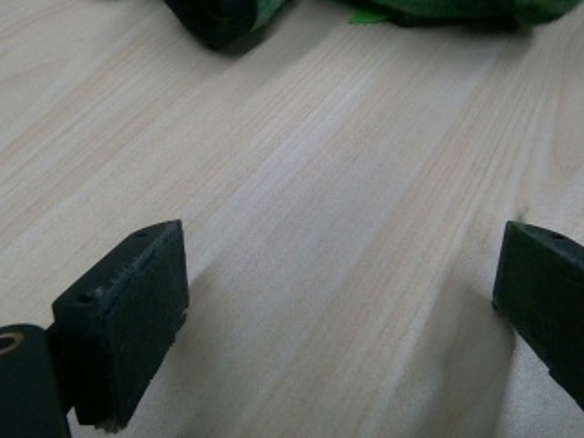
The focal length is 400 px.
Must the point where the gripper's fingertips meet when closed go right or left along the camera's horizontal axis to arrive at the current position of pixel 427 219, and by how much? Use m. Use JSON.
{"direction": "right", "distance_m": 0.025}

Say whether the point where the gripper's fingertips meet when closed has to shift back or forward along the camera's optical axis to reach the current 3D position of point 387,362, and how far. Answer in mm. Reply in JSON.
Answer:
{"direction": "back", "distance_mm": 18}

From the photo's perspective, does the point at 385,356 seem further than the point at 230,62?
No

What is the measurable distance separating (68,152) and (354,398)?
11.3 centimetres

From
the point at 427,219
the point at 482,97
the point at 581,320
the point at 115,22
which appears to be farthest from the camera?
the point at 115,22

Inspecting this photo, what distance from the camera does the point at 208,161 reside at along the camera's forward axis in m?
0.125

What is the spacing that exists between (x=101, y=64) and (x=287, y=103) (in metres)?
0.072

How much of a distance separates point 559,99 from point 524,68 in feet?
0.057

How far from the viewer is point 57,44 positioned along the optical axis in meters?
0.153

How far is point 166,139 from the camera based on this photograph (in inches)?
5.12

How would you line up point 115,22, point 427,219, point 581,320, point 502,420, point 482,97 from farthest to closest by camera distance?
point 115,22
point 482,97
point 427,219
point 502,420
point 581,320

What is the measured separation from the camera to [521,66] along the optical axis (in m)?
0.141

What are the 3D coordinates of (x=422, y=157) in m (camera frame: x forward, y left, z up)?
(0.123, -0.041, 0.019)

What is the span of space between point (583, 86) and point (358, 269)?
10.8 cm

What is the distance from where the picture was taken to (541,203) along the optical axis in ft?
0.375

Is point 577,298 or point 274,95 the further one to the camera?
point 274,95

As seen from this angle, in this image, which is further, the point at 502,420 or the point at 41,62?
the point at 41,62

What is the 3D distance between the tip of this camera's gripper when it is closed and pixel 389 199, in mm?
20

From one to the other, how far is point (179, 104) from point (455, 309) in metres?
0.108

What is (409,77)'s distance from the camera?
140mm

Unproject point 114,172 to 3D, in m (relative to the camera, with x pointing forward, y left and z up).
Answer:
(0.124, 0.055, 0.014)

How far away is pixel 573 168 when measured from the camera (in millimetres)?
120

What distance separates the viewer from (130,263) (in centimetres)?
6.7

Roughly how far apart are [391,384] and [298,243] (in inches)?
1.69

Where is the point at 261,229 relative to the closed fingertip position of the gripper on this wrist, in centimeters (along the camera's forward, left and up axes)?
(0.1, 2.2, 0.5)

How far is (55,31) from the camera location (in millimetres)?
157

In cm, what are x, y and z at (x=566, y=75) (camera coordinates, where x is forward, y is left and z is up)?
(13.8, -9.9, 5.2)
